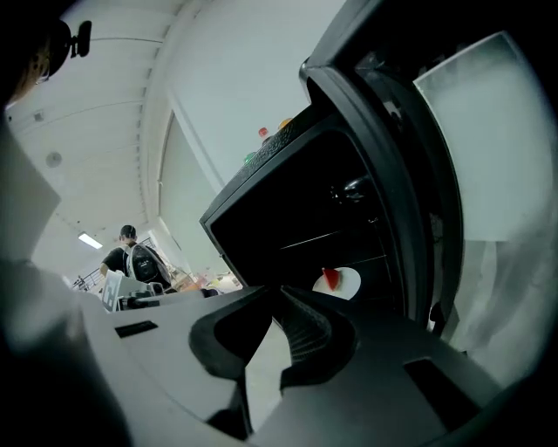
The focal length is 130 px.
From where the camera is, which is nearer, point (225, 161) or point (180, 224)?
point (225, 161)

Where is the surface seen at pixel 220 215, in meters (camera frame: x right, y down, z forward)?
(-0.115, -0.015, 0.244)

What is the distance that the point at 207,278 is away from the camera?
2.206m

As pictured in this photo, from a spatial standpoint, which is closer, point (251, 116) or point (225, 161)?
point (251, 116)

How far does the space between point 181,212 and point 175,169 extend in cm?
62.4

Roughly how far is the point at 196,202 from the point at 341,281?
138.7cm

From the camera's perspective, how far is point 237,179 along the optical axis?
0.183 m

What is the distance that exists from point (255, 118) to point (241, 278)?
21.44 inches

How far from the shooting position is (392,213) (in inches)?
3.32

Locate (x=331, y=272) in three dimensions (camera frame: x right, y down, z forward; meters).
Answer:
(0.166, 0.158, 0.388)

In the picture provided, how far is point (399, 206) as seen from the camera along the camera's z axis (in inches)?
2.66

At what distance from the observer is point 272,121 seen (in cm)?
38.4

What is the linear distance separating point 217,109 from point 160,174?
2.012 m

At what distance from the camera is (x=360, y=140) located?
0.067 m

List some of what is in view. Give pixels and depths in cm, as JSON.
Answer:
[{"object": "plate", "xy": [337, 282], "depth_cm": 37.3}]

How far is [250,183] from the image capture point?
0.176 m

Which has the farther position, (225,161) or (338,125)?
(225,161)

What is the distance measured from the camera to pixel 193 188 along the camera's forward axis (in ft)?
3.669
